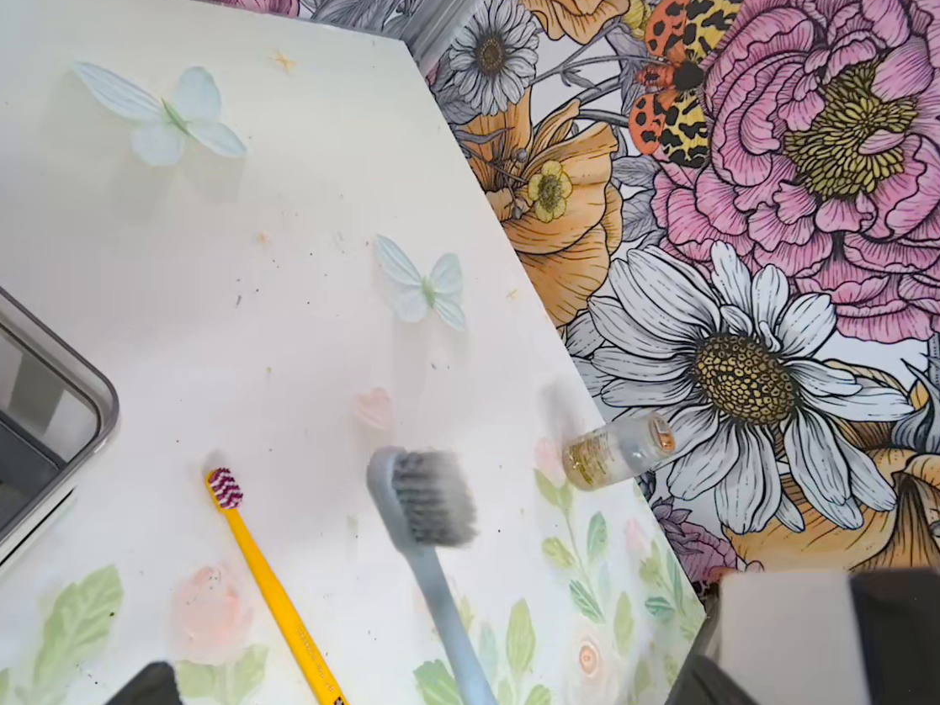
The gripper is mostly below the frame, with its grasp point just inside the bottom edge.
### Figure out the distance from the fingertips to the yellow toothbrush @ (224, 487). Reply in plain English.
approx 264 millimeters

